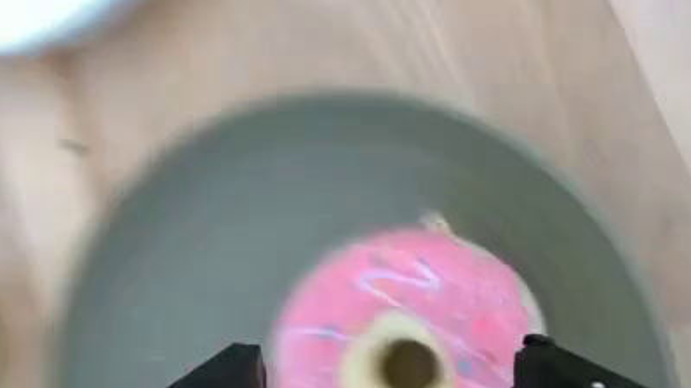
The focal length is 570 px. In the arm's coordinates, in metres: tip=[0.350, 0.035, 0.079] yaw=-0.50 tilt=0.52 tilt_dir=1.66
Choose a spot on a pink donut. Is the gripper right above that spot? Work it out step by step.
Pink donut: at (415, 275)
Going straight down, the gripper lands at: (425, 340)
Gap right in the picture ≈ -0.002 m
Gap up in the picture ≈ 0.017 m
Picture right, in the arm's axes = (cos(yaw), sin(yaw)) = (cos(-0.50), sin(-0.50)) = (0.878, -0.479)
Picture up, in the arm's axes = (-sin(yaw), cos(yaw)) = (0.479, 0.878)
Move = gap right * picture right + gap up * picture up = -0.002 * (0.878, -0.479) + 0.017 * (0.479, 0.878) = (0.006, 0.016) m
New position = tip + move = (0.350, 0.035) + (0.006, 0.016) = (0.356, 0.051) m
Length of the move = sqrt(0.006^2 + 0.016^2) = 0.017 m
Lined up (within 0.02 m)? 0.017 < 0.02, so yes
